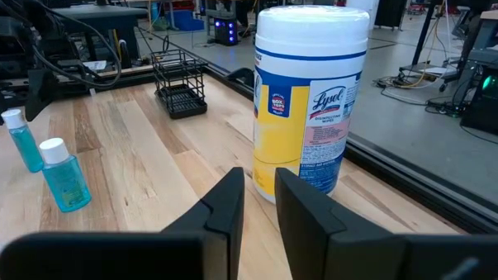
If the image gets a direction arrow showing which way the white cap seen at column 53, row 147 must move to reach the gripper, does it point left or right?
Options: right | left
right

If you push the teal white-capped bottle seen at column 62, row 169 sideways from its left side, as seen from the camera, does it move away from the gripper or toward the gripper?
Options: toward the gripper | away from the gripper
toward the gripper

Which half of the picture would contain the white cap seen at column 53, row 147, left or right, after a flip that keeps the left and right edges where they are?
Options: right | left
left

If this photo were printed on thin paper, held up to a light and viewed from the back, on which side would the teal white-capped bottle seen at column 62, row 169 be: right or left?
Options: right | left
right

